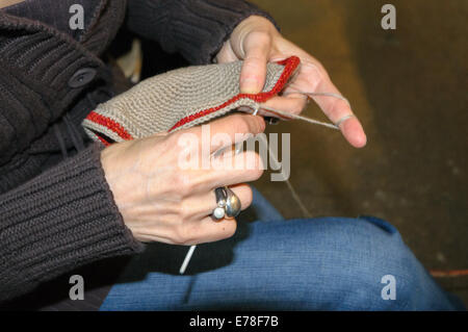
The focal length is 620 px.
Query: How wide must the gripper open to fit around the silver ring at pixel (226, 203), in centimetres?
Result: roughly 2.3 cm
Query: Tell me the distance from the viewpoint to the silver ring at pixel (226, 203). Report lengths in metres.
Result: 0.469 m.
